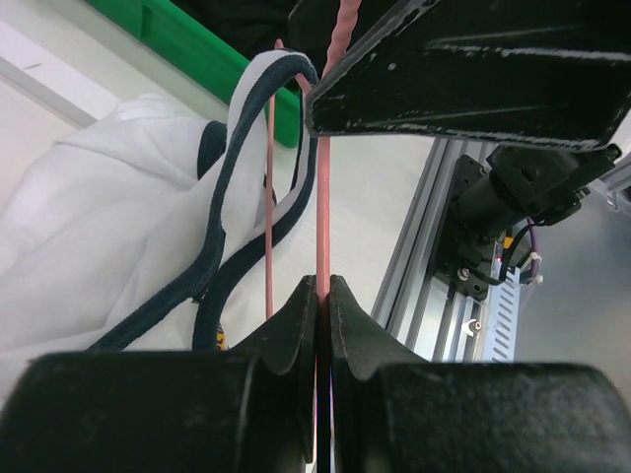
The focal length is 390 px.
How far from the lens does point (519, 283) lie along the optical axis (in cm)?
44.0

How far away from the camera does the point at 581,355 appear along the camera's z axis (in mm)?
431

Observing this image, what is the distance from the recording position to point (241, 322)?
11.20 inches

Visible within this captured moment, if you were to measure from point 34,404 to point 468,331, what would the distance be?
1.279 feet

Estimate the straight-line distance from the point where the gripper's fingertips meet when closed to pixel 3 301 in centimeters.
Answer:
14.0

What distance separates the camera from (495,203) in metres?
0.39

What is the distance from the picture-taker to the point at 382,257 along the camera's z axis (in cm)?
37.5

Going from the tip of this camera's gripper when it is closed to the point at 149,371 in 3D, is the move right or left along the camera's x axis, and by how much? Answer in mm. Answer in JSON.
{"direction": "left", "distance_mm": 16}

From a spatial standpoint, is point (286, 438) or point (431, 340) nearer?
point (286, 438)

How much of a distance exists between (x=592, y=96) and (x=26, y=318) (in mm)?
221

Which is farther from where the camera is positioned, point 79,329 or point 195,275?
point 195,275

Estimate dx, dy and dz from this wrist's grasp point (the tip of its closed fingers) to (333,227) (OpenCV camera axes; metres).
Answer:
(0.012, -0.029, 0.216)

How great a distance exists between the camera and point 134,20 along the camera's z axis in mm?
344

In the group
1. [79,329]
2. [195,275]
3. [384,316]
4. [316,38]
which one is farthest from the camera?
[384,316]

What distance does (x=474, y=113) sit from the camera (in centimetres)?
10.4

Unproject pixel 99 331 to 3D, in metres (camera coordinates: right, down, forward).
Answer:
(-0.103, 0.044, 0.177)

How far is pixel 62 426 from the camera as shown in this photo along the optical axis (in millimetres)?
30

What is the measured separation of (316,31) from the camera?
5.76 inches

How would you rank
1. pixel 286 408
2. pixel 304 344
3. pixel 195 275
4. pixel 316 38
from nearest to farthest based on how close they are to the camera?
pixel 286 408 → pixel 304 344 → pixel 316 38 → pixel 195 275

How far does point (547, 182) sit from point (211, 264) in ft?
0.94

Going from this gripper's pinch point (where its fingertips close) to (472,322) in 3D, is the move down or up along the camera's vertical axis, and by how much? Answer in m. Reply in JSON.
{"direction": "down", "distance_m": 0.065}

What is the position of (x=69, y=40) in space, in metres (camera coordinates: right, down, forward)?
(-0.219, -0.172, 0.332)

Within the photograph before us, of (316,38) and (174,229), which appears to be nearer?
(316,38)

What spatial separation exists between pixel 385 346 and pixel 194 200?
17.2cm

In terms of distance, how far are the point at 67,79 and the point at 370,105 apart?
29.6 cm

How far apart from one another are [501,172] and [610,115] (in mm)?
286

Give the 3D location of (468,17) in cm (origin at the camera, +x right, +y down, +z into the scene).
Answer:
(3.4, -5.0, 8.7)
